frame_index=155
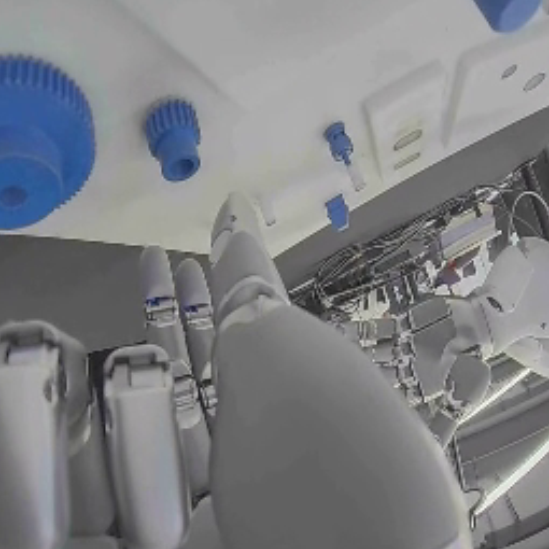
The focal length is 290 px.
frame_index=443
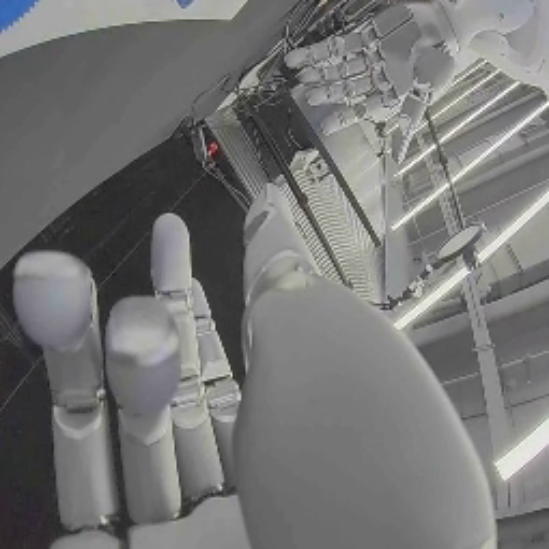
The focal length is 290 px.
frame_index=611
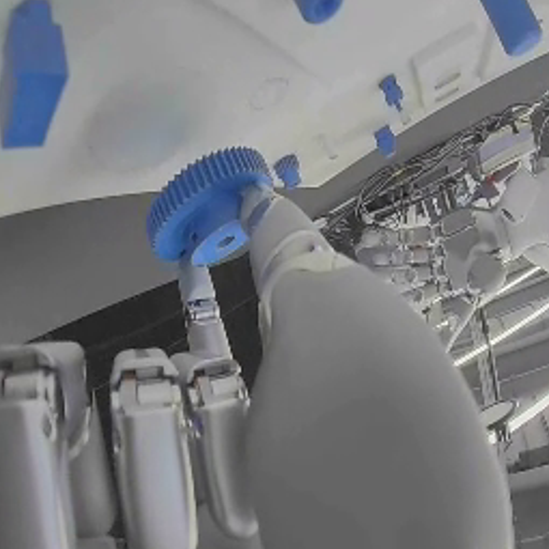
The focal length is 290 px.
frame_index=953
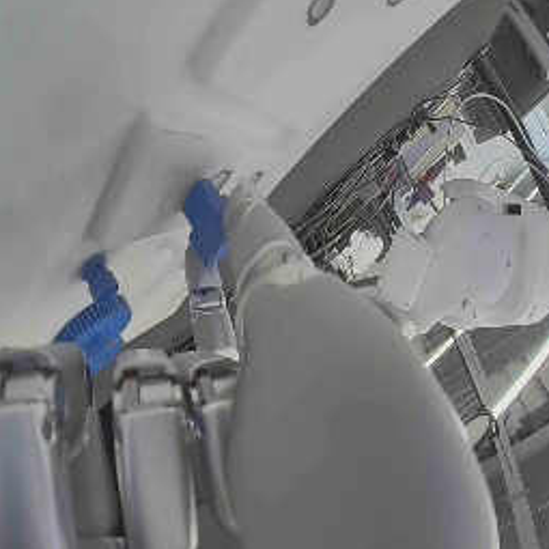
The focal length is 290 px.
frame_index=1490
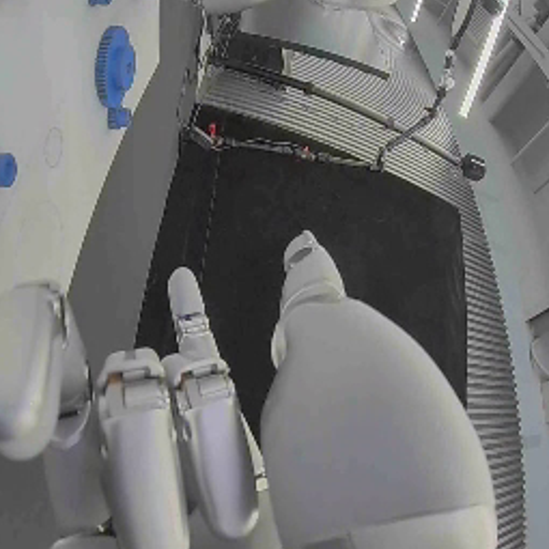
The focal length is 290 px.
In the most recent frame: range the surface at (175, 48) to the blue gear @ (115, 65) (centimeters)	30.1
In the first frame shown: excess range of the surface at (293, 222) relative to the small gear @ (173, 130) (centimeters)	18.3
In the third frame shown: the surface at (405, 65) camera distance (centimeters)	17.9
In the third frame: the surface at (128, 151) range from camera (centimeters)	13.3
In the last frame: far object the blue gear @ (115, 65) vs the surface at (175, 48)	surface at (175, 48)
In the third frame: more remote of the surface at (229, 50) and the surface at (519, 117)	surface at (519, 117)
